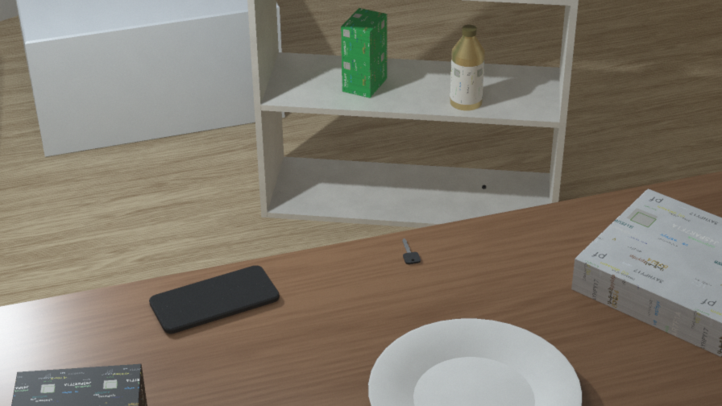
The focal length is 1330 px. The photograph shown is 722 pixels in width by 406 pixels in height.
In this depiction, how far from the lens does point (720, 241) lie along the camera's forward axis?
1579 millimetres

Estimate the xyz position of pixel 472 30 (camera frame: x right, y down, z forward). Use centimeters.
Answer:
(23.1, -35.8, 275.9)

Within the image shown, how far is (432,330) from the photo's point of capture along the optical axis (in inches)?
59.09

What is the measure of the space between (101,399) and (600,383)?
536 mm

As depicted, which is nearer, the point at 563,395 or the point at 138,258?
the point at 563,395

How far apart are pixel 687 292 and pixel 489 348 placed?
23.4 cm

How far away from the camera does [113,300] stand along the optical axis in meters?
1.574

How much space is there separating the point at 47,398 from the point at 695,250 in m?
0.756

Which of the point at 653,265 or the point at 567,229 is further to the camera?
the point at 567,229

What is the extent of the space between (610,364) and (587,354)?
2.9 cm

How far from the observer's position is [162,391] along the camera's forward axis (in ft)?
4.751

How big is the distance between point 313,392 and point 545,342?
0.265 meters

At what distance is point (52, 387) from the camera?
134.1cm

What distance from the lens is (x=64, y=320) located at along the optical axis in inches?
60.83

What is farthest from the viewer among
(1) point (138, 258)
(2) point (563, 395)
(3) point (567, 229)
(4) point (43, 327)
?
(1) point (138, 258)

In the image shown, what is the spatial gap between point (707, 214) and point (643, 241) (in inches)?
3.98

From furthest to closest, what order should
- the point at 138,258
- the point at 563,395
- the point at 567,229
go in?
the point at 138,258, the point at 567,229, the point at 563,395

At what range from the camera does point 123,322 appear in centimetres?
154.1

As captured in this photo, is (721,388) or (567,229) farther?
(567,229)

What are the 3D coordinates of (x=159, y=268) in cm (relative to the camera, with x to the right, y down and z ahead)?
(-43.8, 14.3, 290.0)

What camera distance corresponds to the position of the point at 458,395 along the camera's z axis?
143.5 cm

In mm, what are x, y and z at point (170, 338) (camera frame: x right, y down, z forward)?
(-217, 155, 1518)

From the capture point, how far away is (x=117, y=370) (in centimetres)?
136.0
